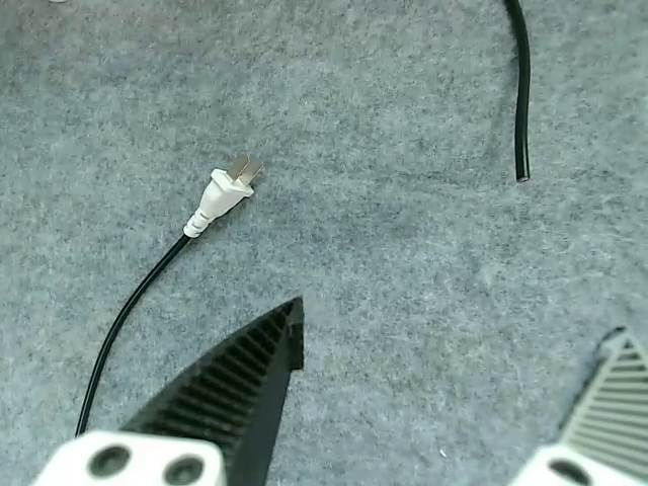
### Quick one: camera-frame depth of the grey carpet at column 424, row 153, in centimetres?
20.5 cm or so.

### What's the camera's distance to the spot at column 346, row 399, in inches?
Maybe 7.9 in.

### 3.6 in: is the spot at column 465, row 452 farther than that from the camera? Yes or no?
yes

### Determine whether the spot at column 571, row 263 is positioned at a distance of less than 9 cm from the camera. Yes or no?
no

